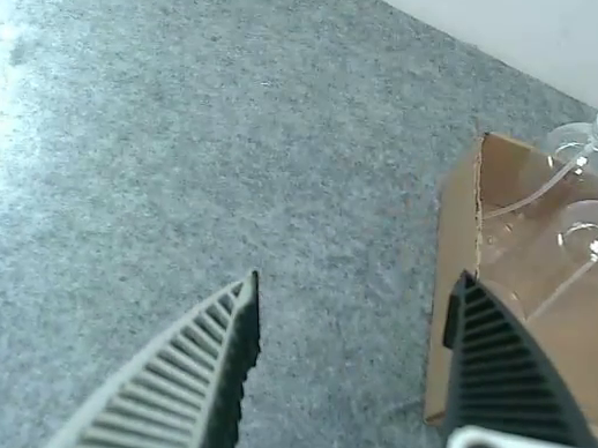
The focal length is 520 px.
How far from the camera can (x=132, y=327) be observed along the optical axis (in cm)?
27.0

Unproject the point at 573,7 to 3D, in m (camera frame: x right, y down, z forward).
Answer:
(0.245, -0.193, 0.461)

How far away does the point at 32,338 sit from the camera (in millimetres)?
256

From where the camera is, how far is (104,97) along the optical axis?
1.157 feet

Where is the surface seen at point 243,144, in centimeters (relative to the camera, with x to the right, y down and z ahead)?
(-3.9, -5.5, 36.3)

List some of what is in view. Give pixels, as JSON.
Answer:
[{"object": "box", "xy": [550, 343]}]

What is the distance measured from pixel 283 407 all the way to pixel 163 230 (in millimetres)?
121

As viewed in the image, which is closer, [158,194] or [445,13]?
[158,194]

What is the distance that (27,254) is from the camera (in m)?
0.278

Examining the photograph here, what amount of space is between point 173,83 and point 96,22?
0.076 m

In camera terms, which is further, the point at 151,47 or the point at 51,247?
the point at 151,47

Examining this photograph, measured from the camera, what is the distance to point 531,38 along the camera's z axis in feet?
1.625

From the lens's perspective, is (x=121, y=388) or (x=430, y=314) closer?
(x=121, y=388)

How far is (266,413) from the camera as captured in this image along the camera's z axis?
0.271 meters

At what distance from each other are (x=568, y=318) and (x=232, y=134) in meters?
0.262

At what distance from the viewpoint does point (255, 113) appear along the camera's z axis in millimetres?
383

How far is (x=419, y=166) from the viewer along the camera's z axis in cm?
38.9

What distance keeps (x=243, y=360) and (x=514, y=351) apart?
5.7 centimetres
